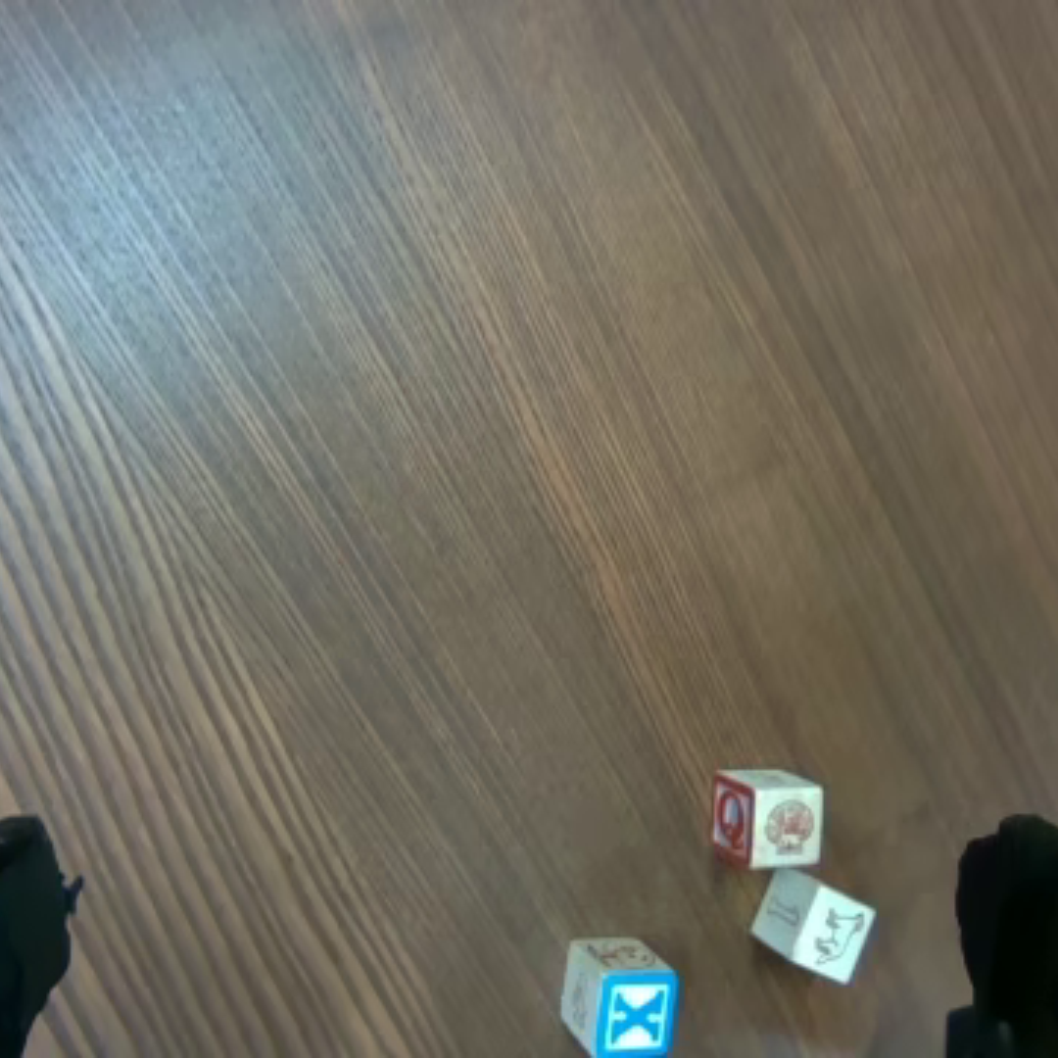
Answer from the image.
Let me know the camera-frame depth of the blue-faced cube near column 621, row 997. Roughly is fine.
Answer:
around 0.33 m
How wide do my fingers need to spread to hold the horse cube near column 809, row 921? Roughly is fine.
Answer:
around 0.04 m
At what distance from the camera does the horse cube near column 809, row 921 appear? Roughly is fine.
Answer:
around 0.36 m
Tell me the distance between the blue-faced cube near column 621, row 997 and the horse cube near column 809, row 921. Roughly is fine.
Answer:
around 0.08 m
